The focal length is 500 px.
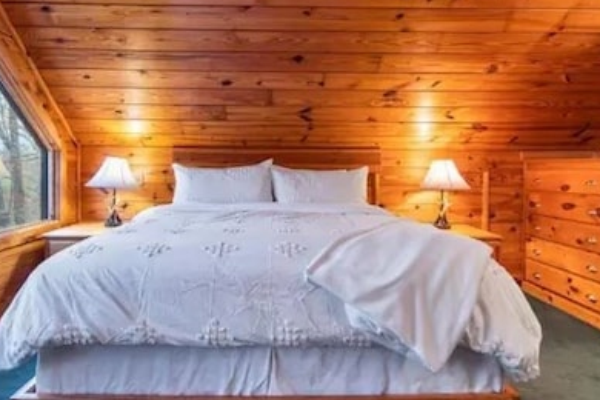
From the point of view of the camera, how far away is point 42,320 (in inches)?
64.9

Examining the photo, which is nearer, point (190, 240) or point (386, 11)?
point (190, 240)

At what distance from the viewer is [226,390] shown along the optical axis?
68.6 inches

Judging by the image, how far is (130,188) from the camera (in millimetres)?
3431

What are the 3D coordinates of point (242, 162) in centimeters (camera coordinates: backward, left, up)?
(-372, 44, 29)

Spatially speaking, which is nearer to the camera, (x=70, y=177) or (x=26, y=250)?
(x=26, y=250)

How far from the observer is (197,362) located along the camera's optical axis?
5.69 ft

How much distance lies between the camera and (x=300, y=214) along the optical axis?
112 inches

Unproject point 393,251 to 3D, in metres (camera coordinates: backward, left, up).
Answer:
(-1.79, -0.32, -0.18)

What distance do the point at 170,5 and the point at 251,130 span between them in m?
1.12

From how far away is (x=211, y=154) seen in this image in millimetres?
3691

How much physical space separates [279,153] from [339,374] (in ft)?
7.28

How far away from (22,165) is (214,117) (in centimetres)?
133

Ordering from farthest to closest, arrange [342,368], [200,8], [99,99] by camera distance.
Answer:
[99,99] > [200,8] > [342,368]

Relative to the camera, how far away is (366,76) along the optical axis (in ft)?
10.9

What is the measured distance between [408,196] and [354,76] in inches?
44.8

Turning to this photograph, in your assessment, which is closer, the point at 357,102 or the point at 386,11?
the point at 386,11

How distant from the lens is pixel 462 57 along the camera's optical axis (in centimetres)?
324

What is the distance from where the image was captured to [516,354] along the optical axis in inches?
66.9

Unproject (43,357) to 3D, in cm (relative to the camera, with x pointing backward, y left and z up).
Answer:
(-171, 88, -54)

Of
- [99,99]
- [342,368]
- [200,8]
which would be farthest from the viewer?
[99,99]

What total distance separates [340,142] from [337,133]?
0.09 m

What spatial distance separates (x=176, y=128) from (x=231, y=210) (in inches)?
38.9
